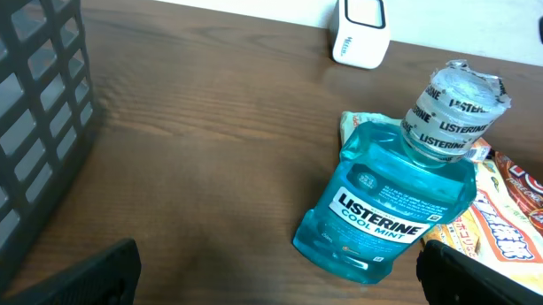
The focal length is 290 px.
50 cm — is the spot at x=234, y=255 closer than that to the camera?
yep

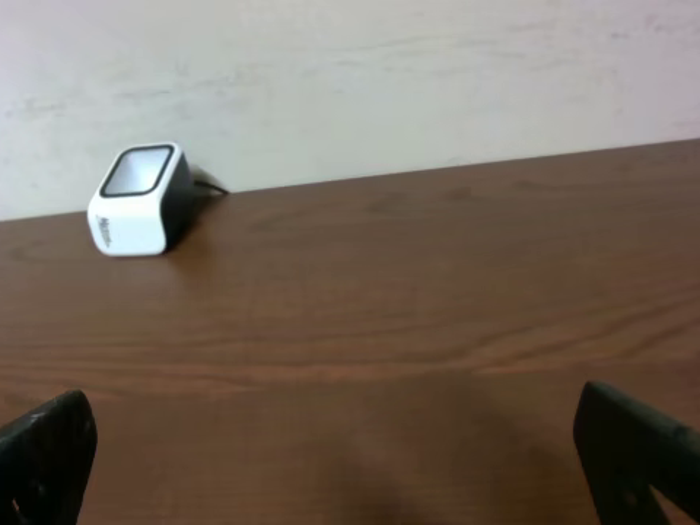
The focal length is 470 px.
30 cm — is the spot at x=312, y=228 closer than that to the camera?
nope

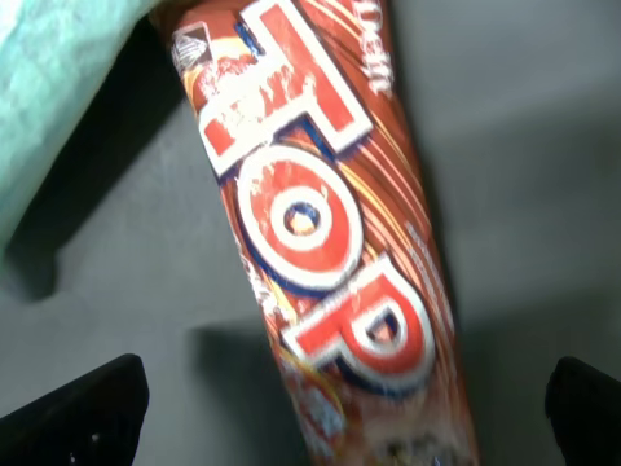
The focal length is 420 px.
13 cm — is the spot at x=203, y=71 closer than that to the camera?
yep

